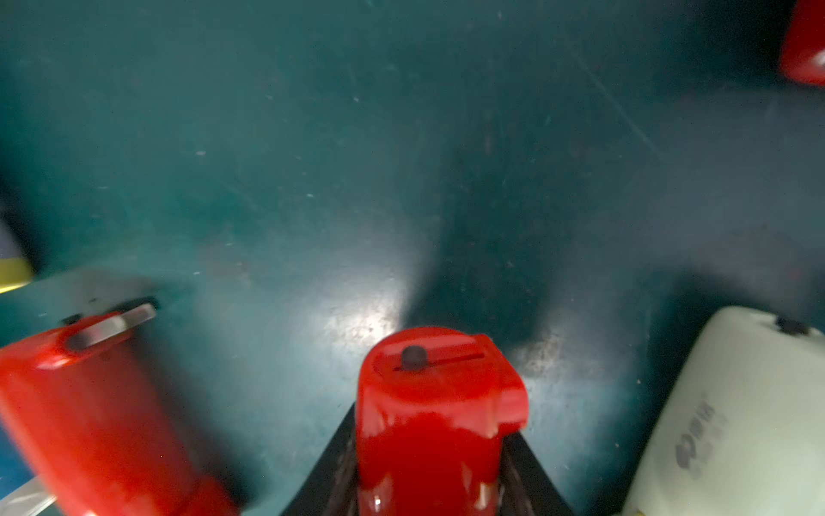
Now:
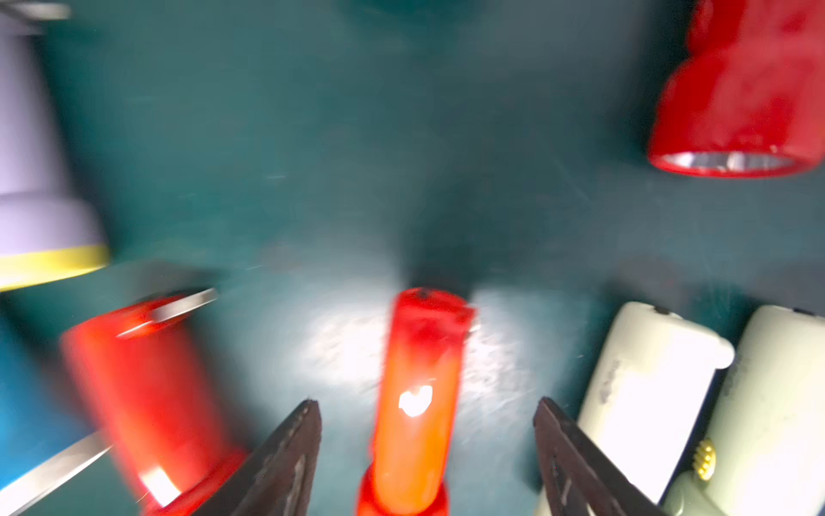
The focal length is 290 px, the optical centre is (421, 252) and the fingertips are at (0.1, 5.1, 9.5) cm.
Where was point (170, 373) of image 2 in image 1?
[107, 405]
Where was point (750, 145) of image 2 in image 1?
out of view
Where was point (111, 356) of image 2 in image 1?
[25, 393]
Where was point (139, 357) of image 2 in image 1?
[63, 391]
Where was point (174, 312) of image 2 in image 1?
[101, 335]
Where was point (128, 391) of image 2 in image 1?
[52, 432]
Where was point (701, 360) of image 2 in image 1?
out of view
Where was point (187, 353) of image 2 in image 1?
[132, 375]
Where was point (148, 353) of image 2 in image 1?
[75, 385]
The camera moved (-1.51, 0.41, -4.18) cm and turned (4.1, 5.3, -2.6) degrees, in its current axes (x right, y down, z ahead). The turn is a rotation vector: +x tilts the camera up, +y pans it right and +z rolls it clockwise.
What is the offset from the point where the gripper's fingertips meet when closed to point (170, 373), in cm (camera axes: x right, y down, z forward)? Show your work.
Match in image 1: (107, 405)
Lens distortion: small
Without the rotation = (107, 405) rotated by (-4.1, -5.3, 2.6) degrees = (17, 436)
Disparity in x = 17 - 170 = -153 px
Pixels from centre = 17 - 421 = -404 px
Depth = (focal length × move right - pixels from centre × move ahead) / disparity = (290 × (-1.51) - (-404) × (-4.18)) / (-153) = (-437.9 - 1688.72) / (-153) = -2126.62 / (-153) = 13.9 cm
Right of the camera ≈ -12.1 cm
Down from the camera ≈ 5.5 cm
Offset = (right, down, depth) - fingertips = (-12.1, 5.5, 13.9) - (0.1, 5.1, 9.5) = (-12.2, 0.4, 4.4) cm
Between the fingers? no
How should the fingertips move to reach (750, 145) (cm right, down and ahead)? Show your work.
Match in image 1: out of view, so can't triangulate
Depth by eye ≈ 9.4 cm
Right of the camera ≈ 10.7 cm
Down from the camera ≈ -3.2 cm
Offset = (right, down, depth) - fingertips = (10.7, -3.2, 9.4) - (0.1, 5.1, 9.5) = (10.6, -8.3, -0.1) cm
Between the fingers? no
